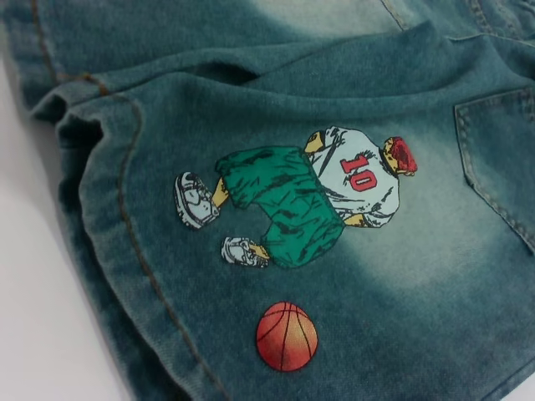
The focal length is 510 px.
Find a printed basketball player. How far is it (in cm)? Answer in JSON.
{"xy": [328, 187], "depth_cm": 26.0}
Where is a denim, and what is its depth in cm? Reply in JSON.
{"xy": [419, 301], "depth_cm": 26.5}
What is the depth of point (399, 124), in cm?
31.6
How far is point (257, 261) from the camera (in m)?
0.219
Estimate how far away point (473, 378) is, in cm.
26.1
